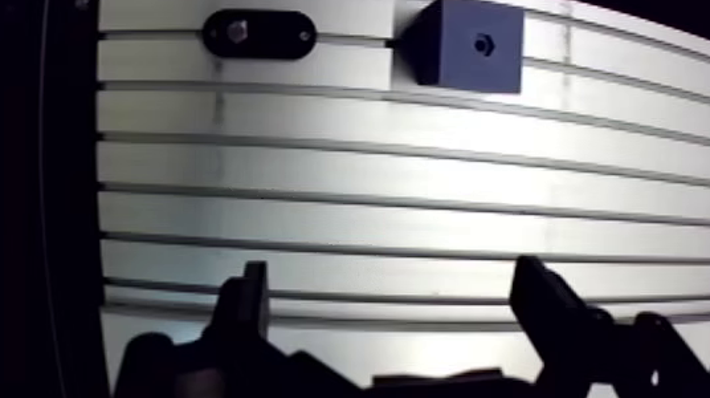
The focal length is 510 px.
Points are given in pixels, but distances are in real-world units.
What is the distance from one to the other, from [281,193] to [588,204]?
32.7cm

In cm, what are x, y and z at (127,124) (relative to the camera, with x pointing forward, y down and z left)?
(44.9, -7.3, 21.6)

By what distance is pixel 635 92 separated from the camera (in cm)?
49.4

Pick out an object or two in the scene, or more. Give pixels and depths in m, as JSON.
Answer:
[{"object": "tabletop", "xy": [407, 211], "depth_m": 0.494}, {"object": "blue block", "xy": [453, 59], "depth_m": 0.400}, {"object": "black holder", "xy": [286, 37], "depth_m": 0.439}, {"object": "bolt", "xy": [236, 33], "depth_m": 0.429}]

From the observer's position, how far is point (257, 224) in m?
0.48

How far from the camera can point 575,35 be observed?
47.5 cm

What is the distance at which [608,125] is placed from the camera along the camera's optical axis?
1.656ft

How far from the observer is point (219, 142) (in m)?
0.47

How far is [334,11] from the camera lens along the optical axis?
45.0 cm

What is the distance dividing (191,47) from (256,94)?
77mm

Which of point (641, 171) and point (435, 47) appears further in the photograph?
point (641, 171)

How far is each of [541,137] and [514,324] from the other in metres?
0.20

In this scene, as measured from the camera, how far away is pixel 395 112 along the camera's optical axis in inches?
18.65

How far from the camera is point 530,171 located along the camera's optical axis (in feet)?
1.64

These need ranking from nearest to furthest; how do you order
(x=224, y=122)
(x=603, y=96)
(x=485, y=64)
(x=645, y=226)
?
(x=485, y=64)
(x=224, y=122)
(x=603, y=96)
(x=645, y=226)

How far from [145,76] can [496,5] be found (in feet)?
1.06

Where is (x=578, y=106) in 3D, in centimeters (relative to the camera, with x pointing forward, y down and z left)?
(48.9, -9.6, -23.4)
